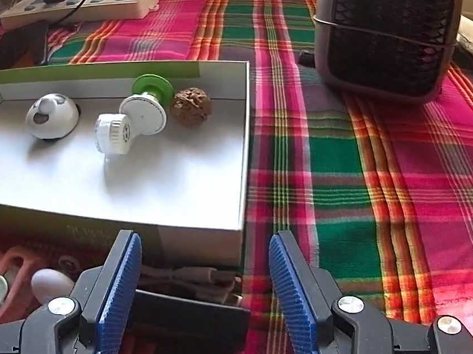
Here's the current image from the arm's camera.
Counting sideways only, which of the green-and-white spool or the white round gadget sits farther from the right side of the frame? The white round gadget
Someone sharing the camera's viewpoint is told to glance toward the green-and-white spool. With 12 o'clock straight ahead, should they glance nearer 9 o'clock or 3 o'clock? 9 o'clock
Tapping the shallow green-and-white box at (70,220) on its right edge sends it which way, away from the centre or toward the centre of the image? Away from the centre
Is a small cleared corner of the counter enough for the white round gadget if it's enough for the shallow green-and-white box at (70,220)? Yes
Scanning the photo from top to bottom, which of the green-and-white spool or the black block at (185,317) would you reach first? The green-and-white spool
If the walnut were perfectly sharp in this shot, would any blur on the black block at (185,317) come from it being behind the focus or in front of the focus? In front of the focus
